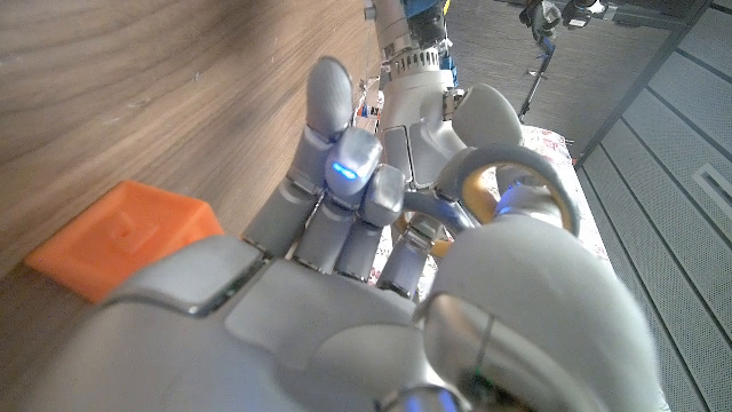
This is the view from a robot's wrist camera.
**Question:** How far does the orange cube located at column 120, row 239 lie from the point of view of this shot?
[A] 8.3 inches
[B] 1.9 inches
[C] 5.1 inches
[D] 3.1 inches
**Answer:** [C]

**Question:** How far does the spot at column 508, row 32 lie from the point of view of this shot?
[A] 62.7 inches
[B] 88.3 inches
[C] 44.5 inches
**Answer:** [A]

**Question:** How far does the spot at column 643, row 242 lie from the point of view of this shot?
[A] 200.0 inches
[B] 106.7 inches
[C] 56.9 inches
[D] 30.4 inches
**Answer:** [C]

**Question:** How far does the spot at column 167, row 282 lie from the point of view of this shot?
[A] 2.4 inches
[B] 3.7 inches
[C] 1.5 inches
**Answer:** [A]

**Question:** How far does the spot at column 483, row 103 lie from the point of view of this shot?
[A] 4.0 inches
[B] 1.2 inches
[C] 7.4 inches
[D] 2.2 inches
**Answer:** [C]

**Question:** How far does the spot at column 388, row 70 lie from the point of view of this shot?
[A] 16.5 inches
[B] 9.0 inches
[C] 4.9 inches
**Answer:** [B]

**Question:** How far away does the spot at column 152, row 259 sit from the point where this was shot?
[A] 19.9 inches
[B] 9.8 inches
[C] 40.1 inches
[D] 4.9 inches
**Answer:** [D]

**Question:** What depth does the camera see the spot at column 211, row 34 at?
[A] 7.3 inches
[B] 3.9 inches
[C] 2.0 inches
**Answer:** [A]

